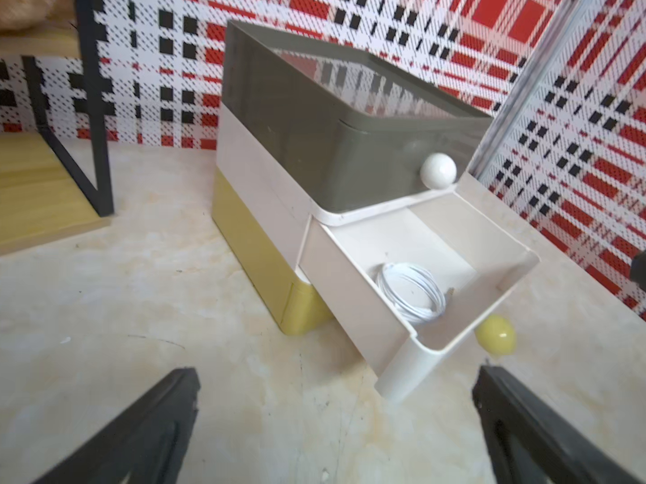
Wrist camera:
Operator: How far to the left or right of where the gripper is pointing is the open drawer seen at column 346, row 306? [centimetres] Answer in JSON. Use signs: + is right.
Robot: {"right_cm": 0.8}
